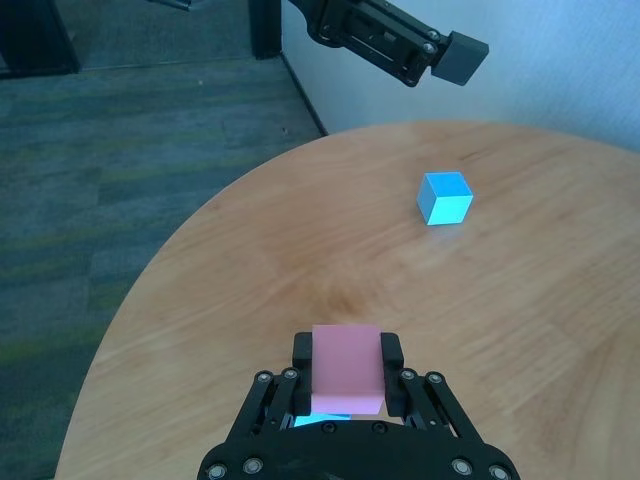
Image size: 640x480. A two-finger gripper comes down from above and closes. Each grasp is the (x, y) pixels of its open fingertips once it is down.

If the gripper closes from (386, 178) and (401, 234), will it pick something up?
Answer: No

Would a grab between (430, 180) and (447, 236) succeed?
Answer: Yes

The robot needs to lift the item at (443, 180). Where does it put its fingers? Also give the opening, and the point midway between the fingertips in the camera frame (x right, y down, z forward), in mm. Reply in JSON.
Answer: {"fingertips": [[410, 207], [471, 205]], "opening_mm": 52, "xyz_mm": [100, -30, 326]}

